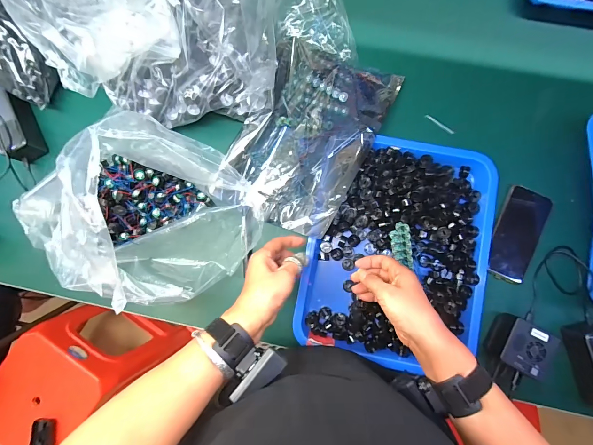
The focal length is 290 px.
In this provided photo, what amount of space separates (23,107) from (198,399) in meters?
0.64

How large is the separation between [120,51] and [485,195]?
618 millimetres

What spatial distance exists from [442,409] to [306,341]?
0.727ft

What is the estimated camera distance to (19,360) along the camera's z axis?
800 millimetres

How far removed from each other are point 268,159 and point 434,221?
31.7cm

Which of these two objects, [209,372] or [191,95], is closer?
[209,372]

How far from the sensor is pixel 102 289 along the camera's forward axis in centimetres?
41.6

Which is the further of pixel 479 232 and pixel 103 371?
pixel 103 371

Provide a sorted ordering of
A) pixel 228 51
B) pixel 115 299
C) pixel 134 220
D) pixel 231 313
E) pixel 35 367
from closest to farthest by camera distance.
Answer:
pixel 231 313 → pixel 115 299 → pixel 228 51 → pixel 134 220 → pixel 35 367

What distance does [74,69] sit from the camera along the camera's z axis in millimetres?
383

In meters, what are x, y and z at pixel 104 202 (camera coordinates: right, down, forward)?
(-0.328, -0.035, 0.499)

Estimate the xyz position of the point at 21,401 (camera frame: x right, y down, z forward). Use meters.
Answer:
(-0.745, 0.483, 0.792)

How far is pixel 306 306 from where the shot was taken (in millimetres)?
500

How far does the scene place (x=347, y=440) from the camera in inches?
8.85

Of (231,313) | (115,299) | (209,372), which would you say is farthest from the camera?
(115,299)

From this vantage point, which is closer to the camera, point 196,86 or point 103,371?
point 196,86

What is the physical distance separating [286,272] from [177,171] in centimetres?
27.4

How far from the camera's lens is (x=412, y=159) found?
0.52m

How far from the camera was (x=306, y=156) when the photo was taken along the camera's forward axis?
536 millimetres

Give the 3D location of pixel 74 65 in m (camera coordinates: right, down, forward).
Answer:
(-0.288, -0.203, 0.379)

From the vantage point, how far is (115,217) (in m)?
0.52

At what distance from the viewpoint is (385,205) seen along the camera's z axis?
50.4cm

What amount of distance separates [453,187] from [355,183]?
0.17m
